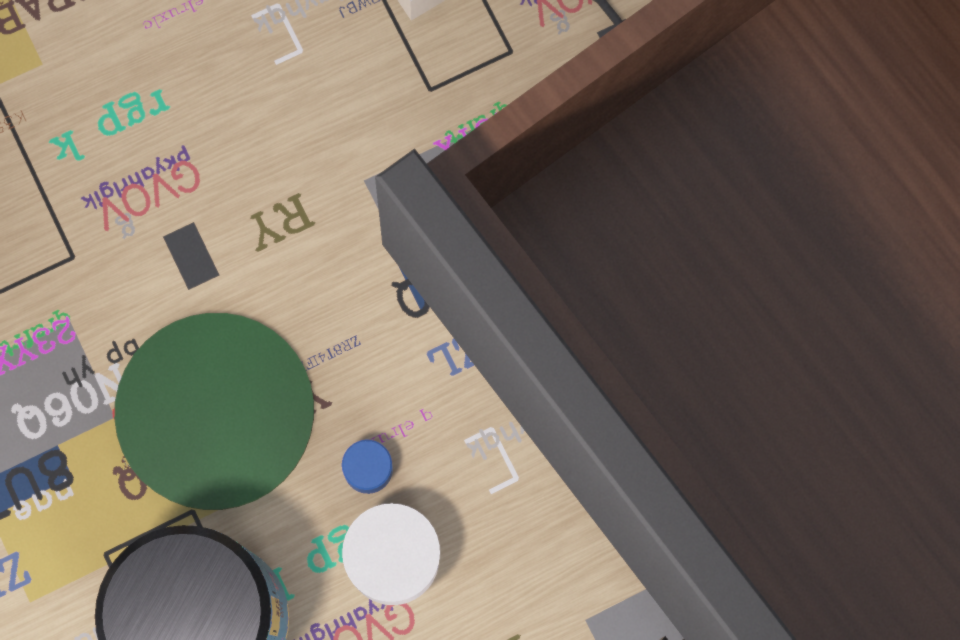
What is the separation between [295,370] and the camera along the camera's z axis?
88.5cm

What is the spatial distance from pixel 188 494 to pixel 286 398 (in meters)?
0.07

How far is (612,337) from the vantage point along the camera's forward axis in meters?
0.50

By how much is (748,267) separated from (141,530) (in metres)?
0.45

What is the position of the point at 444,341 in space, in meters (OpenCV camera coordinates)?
(-0.018, 0.011, 0.894)

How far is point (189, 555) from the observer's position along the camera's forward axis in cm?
76.2

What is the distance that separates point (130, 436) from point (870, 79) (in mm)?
472

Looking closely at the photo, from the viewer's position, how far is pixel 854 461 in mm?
499

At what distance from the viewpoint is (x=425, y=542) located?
830 mm

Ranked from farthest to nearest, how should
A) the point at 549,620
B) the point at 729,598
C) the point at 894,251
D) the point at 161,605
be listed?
the point at 549,620
the point at 161,605
the point at 894,251
the point at 729,598

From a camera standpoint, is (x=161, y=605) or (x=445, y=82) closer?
(x=161, y=605)

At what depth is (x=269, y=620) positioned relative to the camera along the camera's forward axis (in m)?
0.76

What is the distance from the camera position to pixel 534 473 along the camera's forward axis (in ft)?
2.90

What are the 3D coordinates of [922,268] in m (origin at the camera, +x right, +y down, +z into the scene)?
(0.125, -0.015, 0.510)

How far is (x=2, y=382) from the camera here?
88.4 centimetres

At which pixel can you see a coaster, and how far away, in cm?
(214, 411), 88.0 cm

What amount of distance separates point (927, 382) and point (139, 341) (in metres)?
0.48

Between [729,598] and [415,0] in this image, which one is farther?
[415,0]
